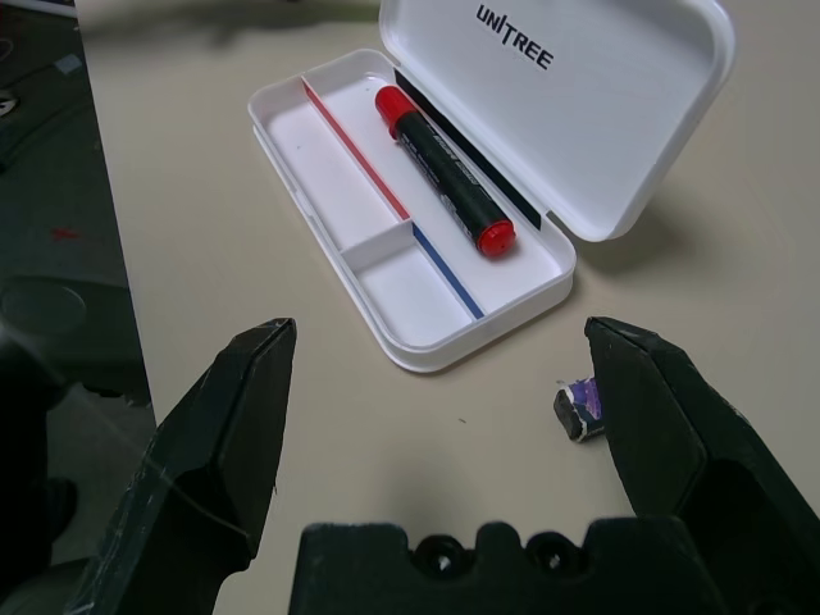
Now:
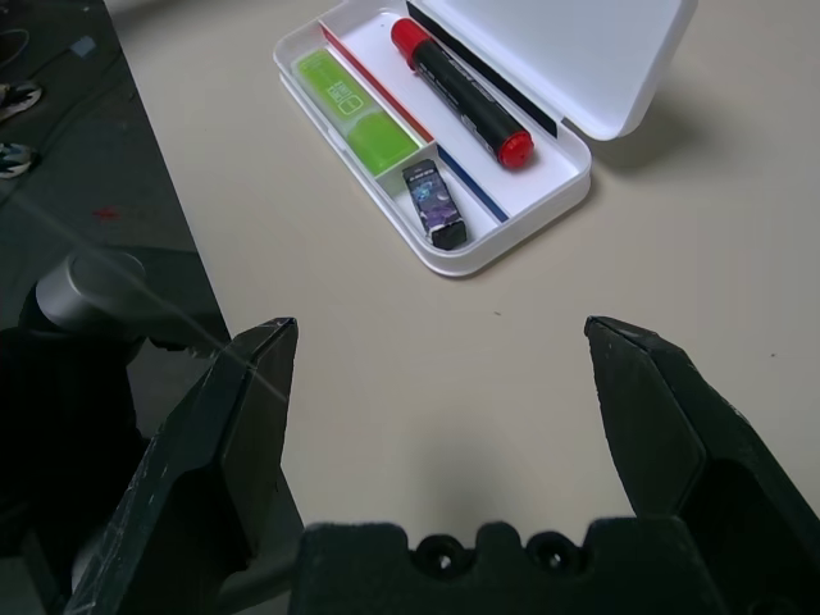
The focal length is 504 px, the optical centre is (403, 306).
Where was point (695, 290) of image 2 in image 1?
hidden
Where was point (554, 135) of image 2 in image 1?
[537, 226]
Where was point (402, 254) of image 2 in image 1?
[364, 339]
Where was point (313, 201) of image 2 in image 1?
[271, 268]
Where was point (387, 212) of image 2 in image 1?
[351, 290]
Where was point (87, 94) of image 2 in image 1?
[64, 110]
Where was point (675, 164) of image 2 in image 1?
[662, 272]
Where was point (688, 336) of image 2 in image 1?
hidden
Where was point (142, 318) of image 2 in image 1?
[74, 362]
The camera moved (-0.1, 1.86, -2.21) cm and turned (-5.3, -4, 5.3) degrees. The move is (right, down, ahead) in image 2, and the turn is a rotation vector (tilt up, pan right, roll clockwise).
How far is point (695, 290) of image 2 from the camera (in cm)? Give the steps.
Match in image 1: hidden, so can't triangulate
Depth ≈ 18.8 cm
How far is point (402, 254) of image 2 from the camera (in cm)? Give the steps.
Match in image 1: (364, 339)
Lens distortion: small
With the camera's turn undone = (364, 339) rotated by (5.3, 4, -5.3) degrees = (400, 294)
Shift in y = 294 − 254 = 40 px
Pixels from centre = 294 − 306 = -12 px
Depth = (focal length × move down − pixels from centre × move ahead) ÷ shift = (504 × 1.86 − (-12) × (-2.21)) ÷ 40 = (937.44 − 26.52) ÷ 40 = 910.92 ÷ 40 = 22.8 cm
